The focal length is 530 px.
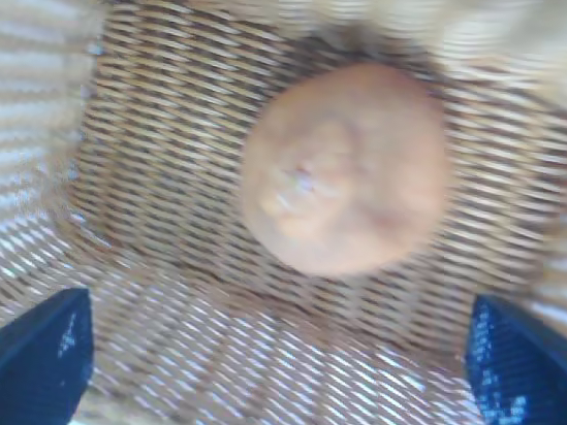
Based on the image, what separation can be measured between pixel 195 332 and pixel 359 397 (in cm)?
7.4

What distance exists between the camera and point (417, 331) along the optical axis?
0.792ft

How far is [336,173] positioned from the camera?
0.18 m

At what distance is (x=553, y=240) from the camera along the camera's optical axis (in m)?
0.22

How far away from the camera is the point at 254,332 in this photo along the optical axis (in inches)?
9.52

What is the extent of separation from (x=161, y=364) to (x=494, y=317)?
0.470 ft

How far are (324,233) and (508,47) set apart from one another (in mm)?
91

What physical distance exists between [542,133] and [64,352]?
19.3 cm

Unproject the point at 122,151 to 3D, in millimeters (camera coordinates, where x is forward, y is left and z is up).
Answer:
(251, 76, 29)

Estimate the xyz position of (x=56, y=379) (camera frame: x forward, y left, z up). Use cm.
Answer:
(10.5, 4.4, -3.2)

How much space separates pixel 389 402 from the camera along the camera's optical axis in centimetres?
22.2

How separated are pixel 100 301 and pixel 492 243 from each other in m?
0.17

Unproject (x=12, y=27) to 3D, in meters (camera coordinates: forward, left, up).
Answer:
(0.206, 0.106, 0.073)

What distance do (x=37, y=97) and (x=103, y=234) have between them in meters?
0.07

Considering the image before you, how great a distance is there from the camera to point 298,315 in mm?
250

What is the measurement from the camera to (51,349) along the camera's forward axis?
0.10 meters

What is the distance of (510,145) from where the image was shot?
21.8 cm

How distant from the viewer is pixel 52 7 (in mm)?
218
